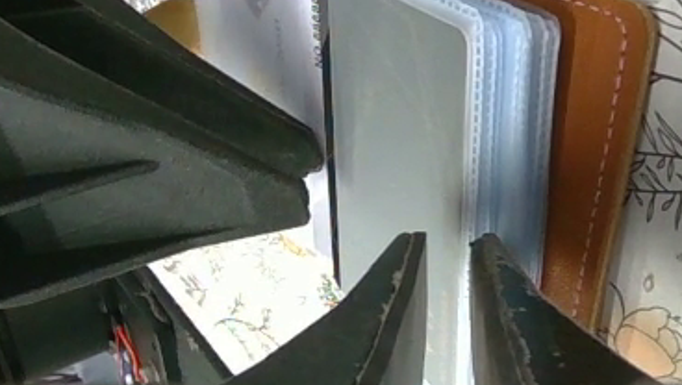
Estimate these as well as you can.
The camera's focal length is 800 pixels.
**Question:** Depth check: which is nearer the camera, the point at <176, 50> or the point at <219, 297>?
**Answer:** The point at <176, 50>.

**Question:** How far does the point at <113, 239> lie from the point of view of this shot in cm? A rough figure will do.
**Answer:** About 19cm.

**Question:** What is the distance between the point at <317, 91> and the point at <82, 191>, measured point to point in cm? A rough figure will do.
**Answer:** About 6cm.

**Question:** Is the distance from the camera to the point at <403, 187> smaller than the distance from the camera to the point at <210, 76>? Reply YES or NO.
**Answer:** YES.

